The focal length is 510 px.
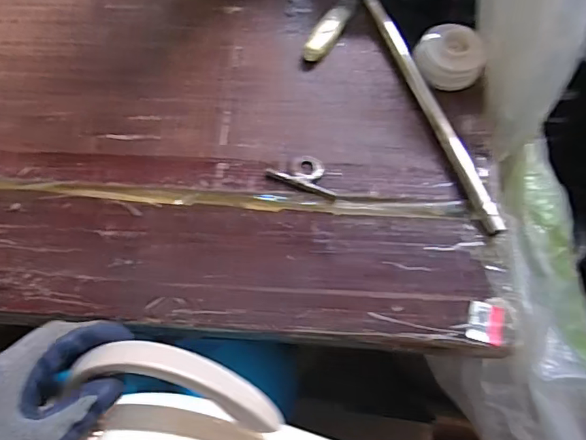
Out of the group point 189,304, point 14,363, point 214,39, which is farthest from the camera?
point 214,39

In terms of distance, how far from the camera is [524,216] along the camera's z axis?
1.779 ft

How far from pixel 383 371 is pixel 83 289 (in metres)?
0.536

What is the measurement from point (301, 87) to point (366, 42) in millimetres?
96

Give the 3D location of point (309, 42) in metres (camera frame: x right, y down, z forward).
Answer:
(0.016, -0.192, 0.560)

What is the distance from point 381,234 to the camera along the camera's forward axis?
0.499 m

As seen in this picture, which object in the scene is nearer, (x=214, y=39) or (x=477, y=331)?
(x=477, y=331)

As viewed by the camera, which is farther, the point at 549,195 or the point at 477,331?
the point at 549,195

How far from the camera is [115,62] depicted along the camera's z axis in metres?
0.540

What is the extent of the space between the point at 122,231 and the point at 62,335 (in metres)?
0.163

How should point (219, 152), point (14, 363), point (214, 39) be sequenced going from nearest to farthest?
point (14, 363) → point (219, 152) → point (214, 39)

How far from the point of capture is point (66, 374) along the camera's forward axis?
1.047 feet

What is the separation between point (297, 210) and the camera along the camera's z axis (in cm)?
49.6

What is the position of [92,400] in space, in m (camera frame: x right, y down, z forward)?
(-0.127, 0.114, 0.308)

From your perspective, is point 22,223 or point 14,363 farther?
point 22,223

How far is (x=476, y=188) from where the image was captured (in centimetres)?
50.9

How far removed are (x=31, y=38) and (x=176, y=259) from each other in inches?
12.54

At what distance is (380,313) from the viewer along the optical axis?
46.6 cm

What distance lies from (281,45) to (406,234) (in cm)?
24.7

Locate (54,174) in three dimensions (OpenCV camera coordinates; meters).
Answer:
(-0.236, -0.045, 0.479)

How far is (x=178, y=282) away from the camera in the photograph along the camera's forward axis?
0.453 metres

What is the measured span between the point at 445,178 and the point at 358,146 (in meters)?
0.090

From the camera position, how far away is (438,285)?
18.96 inches
